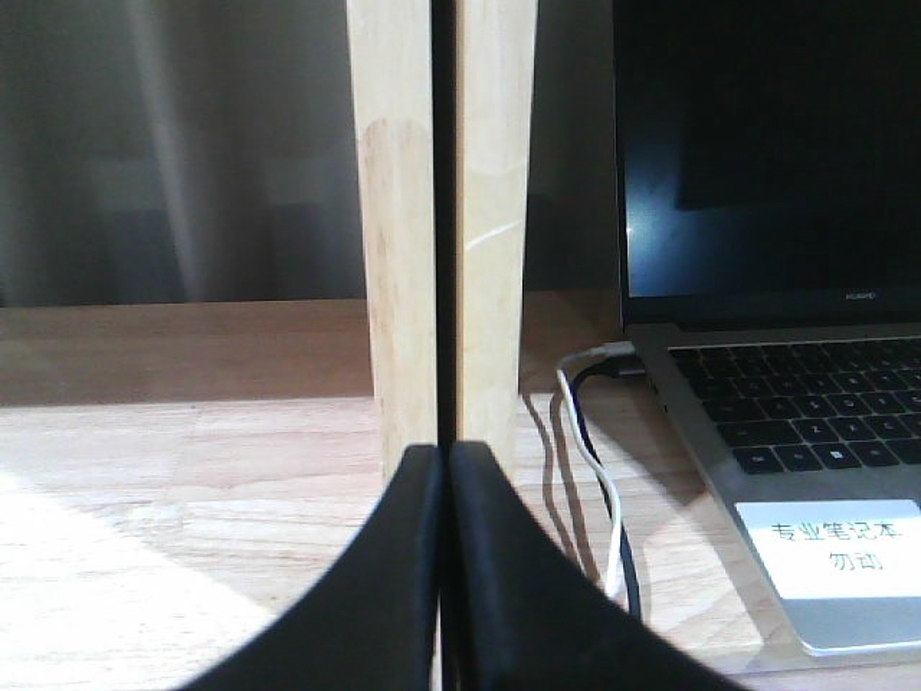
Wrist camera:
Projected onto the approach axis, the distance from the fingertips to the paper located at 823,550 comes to 128 millimetres.
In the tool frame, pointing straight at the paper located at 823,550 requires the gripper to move down.
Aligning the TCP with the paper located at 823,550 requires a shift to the right.
